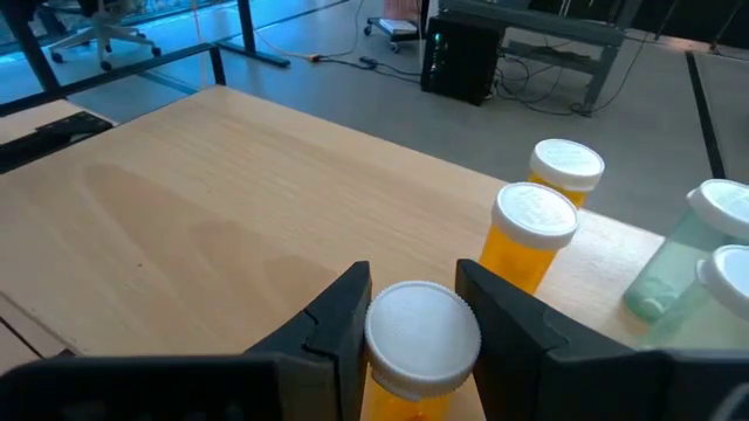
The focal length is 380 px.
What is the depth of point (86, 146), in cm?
23.2
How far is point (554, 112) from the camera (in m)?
2.527
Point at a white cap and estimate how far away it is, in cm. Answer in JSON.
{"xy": [423, 335], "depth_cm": 7.9}
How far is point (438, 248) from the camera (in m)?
0.190
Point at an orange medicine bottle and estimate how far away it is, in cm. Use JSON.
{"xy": [534, 214], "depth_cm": 12.5}
